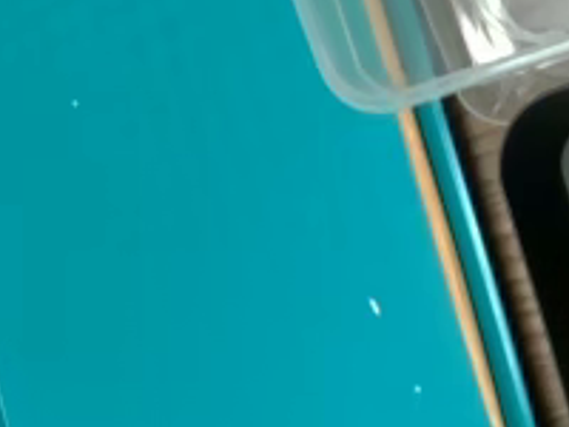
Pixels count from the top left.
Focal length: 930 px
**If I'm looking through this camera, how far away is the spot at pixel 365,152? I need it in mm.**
I'd estimate 374 millimeters.

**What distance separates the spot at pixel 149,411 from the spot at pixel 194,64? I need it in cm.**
I'd say 16.5 centimeters.

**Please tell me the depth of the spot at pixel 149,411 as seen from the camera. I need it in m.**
Depth: 0.441 meters.

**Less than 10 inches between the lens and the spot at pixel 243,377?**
no

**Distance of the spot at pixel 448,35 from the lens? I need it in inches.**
13.7 inches.

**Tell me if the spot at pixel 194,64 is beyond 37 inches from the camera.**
no

